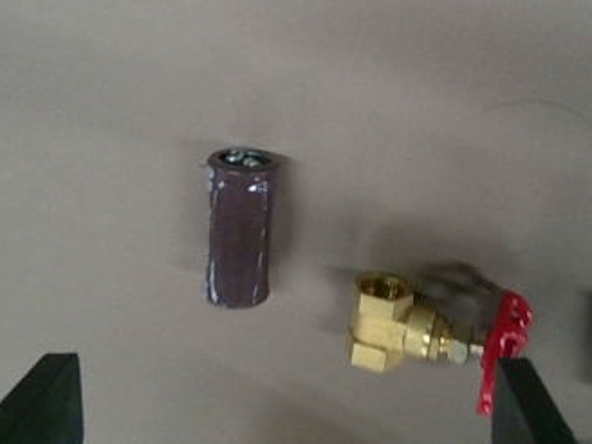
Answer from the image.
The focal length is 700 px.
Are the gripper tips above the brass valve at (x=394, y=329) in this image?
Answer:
No.
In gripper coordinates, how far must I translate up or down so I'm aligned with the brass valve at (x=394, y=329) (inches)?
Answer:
Down by 1.2 inches.
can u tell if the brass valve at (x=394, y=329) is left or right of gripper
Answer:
Right.
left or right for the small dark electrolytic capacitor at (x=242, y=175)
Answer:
Left.
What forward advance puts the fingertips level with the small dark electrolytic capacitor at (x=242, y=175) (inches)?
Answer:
Roughly 4.5 inches.
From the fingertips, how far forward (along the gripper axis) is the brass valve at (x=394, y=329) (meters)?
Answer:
Roughly 0.124 meters.
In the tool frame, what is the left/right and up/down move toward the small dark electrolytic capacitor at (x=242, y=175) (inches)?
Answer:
Left by 1.0 inches, up by 1.4 inches.
